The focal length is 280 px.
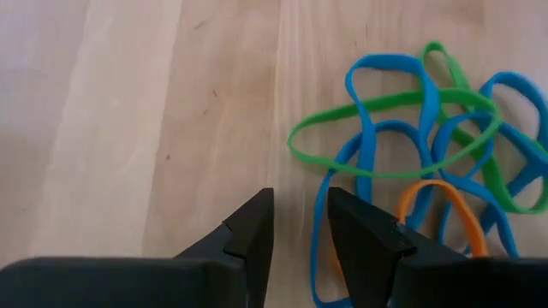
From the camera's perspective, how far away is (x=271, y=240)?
92mm

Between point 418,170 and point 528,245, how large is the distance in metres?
0.049

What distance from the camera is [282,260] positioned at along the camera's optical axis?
10.4 cm

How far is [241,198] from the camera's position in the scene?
11.0 centimetres

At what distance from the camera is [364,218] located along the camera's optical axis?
0.255ft

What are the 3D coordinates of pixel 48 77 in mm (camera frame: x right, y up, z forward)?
(-104, 36, 125)

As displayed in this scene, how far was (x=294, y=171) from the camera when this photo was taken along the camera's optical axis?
0.365 ft

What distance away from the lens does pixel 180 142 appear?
11.6cm

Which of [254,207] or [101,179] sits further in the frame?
[101,179]

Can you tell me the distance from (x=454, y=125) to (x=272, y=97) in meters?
0.072

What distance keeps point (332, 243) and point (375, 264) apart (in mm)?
38

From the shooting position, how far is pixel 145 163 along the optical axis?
0.114 metres

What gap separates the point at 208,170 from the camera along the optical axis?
0.113 meters

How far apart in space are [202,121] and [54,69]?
7.5 centimetres

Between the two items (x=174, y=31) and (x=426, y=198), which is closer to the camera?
(x=426, y=198)

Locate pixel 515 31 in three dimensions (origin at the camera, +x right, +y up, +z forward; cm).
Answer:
(10.5, 5.5, 12.1)

